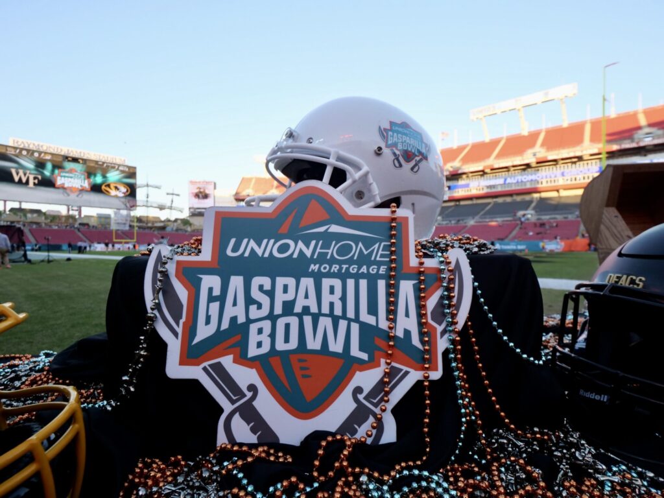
Q1. For this image, determine the depth of the spot at pixel (325, 205). Roughly is fine.
A1. 518 mm.

Q2. How far apart, point to point, are the spot at pixel (148, 324) and the white football helmet at (365, 158)? Roughly is fine.
A2. 445 mm.

Q3. Give me the difference in range between the spot at pixel (358, 145) and the spot at pixel (148, 324), the first being farther. Roughly is fine.
A3. 252 mm.

